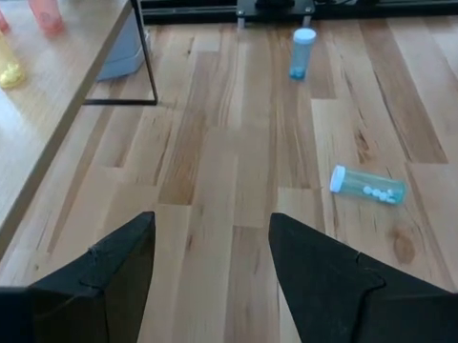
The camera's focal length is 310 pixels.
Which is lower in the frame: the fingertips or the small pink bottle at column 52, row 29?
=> The fingertips.
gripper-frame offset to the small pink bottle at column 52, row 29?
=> Left: 13.8 cm; up: 8.5 cm; forward: 21.6 cm.
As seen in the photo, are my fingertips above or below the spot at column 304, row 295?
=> Above.
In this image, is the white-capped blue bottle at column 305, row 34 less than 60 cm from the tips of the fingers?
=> Yes.
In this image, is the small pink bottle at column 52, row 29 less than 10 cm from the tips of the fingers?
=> No.
